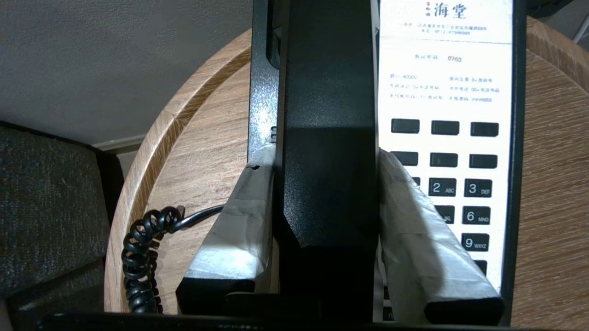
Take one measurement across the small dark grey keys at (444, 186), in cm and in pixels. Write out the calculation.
True size ≈ 1.5 cm
Edges: (429, 186), (455, 187)
Apparent size = √((455 − 429)² + (187 − 186)²) = 26 px
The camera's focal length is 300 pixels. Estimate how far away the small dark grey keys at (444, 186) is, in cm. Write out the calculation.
Distance = focal length × true size ÷ apparent size = 300 × 1.5 ÷ 26 = 17.3 cm
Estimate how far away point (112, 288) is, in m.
0.197
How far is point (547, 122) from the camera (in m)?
0.223
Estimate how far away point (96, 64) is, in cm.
38.2
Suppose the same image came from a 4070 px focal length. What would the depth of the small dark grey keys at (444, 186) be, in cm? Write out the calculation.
Distance = focal length × true size ÷ apparent size = 4070 × 1.5 ÷ 26 = 234.8 cm
